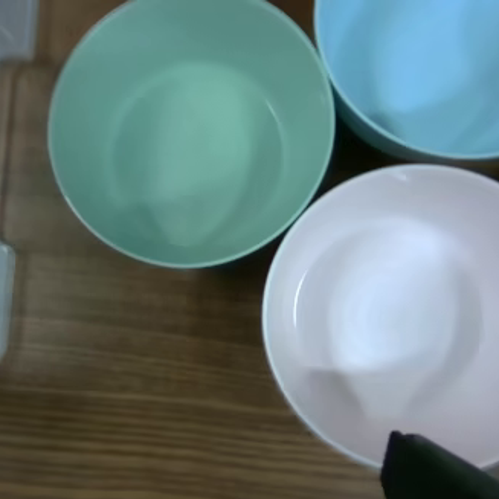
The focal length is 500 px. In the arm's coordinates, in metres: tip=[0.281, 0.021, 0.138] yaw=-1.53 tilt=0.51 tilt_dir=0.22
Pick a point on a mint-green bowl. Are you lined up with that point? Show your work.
Mint-green bowl: pixel (191, 130)
Spot straight below the gripper: (212, 365)
Gap right in the image ≈ -0.010 m
Gap up in the image ≈ 0.117 m
Image right, in the arm's axes = (cos(yaw), sin(yaw)) = (cos(-1.53), sin(-1.53)) = (0.041, -0.999)
Image up, in the arm's axes = (-sin(yaw), cos(yaw)) = (0.999, 0.041)
Move = gap right × image right + gap up × image up = -0.010 × (0.041, -0.999) + 0.117 × (0.999, 0.041) = (0.116, 0.015) m
New position = tip + move = (0.281, 0.021) + (0.116, 0.015) = (0.397, 0.036) m
Distance to move = √(0.116² + 0.015²) = 0.117 m
Lined up (within 0.02 m)? 0.117 ≥ 0.02, so no
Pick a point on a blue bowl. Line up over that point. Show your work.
Blue bowl: pixel (469, 77)
Spot straight below the gripper: (212, 365)
Gap right in the image ≈ 0.124 m
Gap up in the image ≈ 0.138 m
Image right, in the arm's axes = (cos(yaw), sin(yaw)) = (cos(-1.53), sin(-1.53)) = (0.041, -0.999)
Image up, in the arm's axes = (-sin(yaw), cos(yaw)) = (0.999, 0.041)
Move = gap right × image right + gap up × image up = 0.124 × (0.041, -0.999) + 0.138 × (0.999, 0.041) = (0.143, -0.118) m
New position = tip + move = (0.281, 0.021) + (0.143, -0.118) = (0.424, -0.097) m
Distance to move = √(0.143² + (-0.118)²) = 0.185 m
Lined up before the move (within 0.02 m)? 0.185 ≥ 0.02, so no
